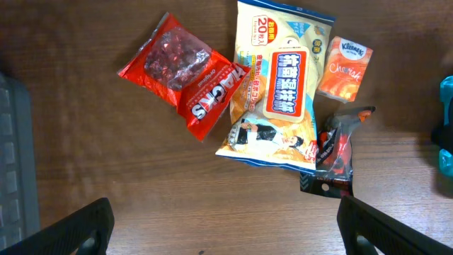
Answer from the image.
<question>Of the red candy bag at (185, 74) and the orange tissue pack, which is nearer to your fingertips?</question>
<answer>red candy bag</answer>
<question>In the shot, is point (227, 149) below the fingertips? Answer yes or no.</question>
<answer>No</answer>
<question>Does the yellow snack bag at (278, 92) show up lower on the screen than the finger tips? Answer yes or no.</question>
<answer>No</answer>
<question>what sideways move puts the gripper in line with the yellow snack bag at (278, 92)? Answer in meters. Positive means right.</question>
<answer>0.066</answer>
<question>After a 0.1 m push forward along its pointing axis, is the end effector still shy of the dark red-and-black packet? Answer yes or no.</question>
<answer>Yes</answer>
